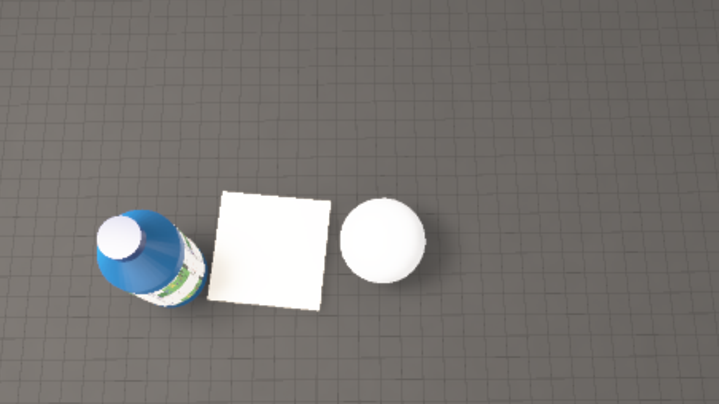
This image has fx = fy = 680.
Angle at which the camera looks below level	75°
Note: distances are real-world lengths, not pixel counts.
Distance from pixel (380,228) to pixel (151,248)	18 cm
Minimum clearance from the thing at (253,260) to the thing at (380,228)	2 cm
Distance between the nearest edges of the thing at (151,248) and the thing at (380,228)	12 cm
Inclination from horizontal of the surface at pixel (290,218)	0°
